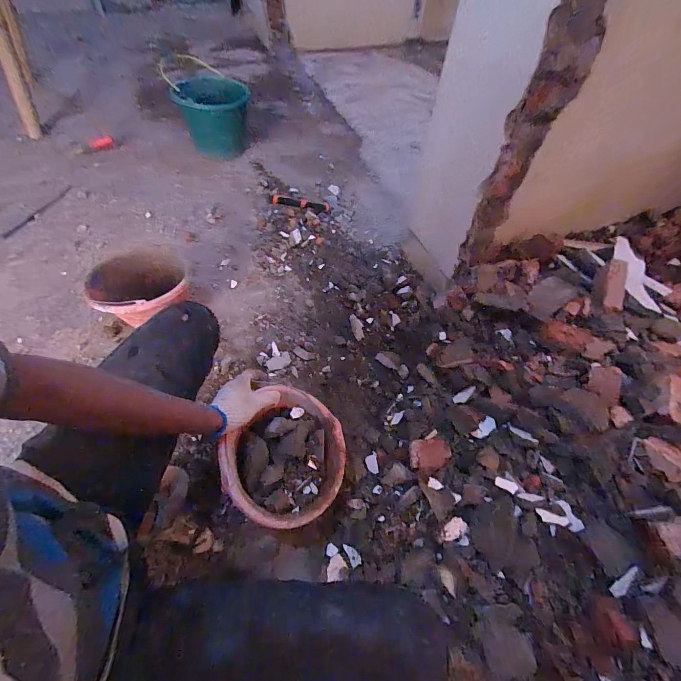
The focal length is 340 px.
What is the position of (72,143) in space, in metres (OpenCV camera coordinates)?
(-0.968, -0.711, 1.213)

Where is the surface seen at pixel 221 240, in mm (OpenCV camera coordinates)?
(-398, -333, 1120)

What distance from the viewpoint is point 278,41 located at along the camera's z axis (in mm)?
1534

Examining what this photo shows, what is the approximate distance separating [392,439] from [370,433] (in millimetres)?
58

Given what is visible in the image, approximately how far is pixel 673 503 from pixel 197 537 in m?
0.860

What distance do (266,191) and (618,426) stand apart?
1217 mm

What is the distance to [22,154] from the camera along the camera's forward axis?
3.992ft

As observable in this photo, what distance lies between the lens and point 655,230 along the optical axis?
1132 millimetres

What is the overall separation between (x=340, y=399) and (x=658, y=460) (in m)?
0.633

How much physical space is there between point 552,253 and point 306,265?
2.485ft

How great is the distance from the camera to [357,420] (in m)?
0.852

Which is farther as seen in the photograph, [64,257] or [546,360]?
[64,257]

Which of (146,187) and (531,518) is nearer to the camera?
(531,518)

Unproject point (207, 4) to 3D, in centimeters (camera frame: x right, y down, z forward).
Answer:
(-63.8, -161.7, 161.7)

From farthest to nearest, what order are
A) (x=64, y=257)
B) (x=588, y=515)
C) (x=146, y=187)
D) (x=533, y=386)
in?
1. (x=146, y=187)
2. (x=64, y=257)
3. (x=533, y=386)
4. (x=588, y=515)

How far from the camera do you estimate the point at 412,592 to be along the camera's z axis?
2.053 feet

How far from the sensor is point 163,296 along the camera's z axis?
0.806 meters

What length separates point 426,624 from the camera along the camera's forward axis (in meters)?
0.597

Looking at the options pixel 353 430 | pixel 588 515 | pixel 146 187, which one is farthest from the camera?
pixel 146 187

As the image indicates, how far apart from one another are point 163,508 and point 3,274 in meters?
0.883

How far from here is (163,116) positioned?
1371 millimetres

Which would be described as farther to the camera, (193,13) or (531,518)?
(193,13)

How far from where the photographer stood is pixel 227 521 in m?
0.722
